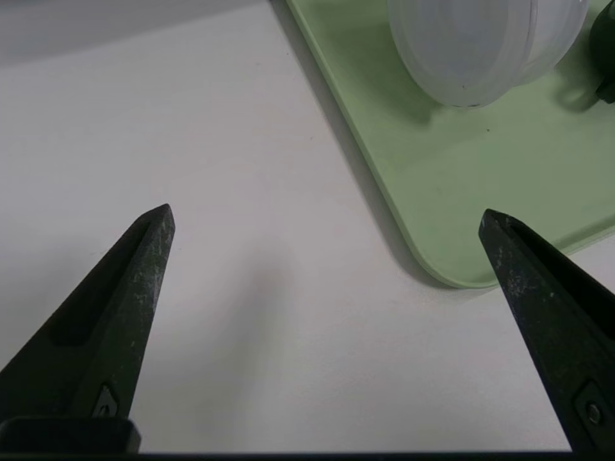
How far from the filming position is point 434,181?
0.25m

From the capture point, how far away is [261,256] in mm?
221

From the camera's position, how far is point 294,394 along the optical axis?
0.663ft

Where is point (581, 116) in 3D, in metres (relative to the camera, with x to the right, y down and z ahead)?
(0.181, -0.075, 0.277)

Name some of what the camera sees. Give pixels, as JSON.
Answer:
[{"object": "band", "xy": [473, 45]}]

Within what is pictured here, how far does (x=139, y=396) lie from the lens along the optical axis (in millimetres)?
192

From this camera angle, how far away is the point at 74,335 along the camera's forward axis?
73 mm

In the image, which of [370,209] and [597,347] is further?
[370,209]

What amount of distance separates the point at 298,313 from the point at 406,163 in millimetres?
110

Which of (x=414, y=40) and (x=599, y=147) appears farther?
(x=599, y=147)

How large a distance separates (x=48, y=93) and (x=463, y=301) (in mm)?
265

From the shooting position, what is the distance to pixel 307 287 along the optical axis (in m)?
0.22

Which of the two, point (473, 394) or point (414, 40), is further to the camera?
point (414, 40)

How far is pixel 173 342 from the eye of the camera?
20.2cm

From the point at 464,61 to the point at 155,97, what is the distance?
0.18 metres

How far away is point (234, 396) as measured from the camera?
19.8 cm

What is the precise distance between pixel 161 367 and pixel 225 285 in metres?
0.05

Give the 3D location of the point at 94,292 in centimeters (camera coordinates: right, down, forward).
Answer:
(-4.4, 1.3, 8.3)
